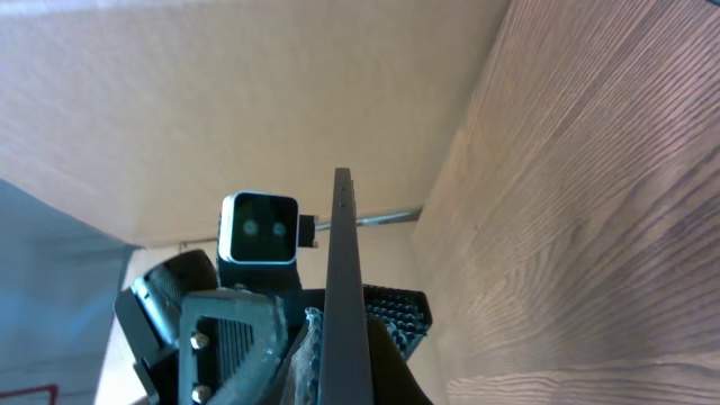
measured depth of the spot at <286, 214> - 229 mm.
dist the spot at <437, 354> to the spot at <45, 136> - 890 mm.
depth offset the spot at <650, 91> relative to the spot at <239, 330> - 114 mm.
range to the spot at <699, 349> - 247 mm.
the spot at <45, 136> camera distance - 494 mm.
